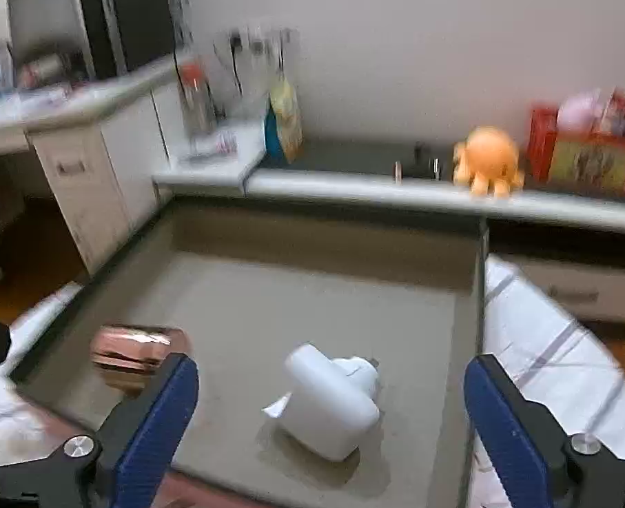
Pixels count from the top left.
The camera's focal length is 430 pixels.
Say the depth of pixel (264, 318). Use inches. 12.4 inches from the camera.
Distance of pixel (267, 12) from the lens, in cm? Roughly 116.2 centimetres from the viewpoint.
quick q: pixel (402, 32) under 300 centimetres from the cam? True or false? True
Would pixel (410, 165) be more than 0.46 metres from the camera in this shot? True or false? True
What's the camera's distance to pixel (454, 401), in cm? Estimated at 23.9 centimetres.
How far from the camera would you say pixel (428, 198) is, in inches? 39.4 inches.
